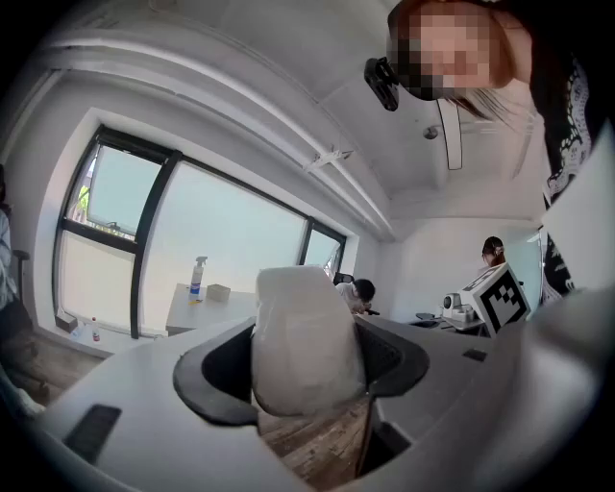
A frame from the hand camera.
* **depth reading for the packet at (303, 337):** 0.08 m
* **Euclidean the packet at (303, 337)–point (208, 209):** 1.50 m
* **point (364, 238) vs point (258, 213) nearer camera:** point (258, 213)
